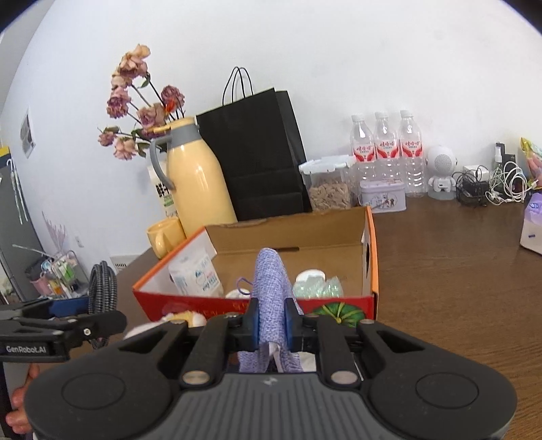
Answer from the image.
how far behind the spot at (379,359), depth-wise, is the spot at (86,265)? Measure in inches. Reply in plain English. The depth of the spot at (86,265) exceeds that of the spot at (379,359) by 56.3 inches.
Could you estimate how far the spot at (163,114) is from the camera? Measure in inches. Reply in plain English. The spot at (163,114) appears at a camera distance of 21.9 inches.
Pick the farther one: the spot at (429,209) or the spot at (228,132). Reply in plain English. Of the spot at (429,209) and the spot at (228,132), the more remote from the camera is the spot at (228,132).
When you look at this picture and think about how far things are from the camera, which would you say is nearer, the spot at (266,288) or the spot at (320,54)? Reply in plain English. Comparing how far the spot at (266,288) and the spot at (320,54) are from the camera, the nearer is the spot at (266,288).
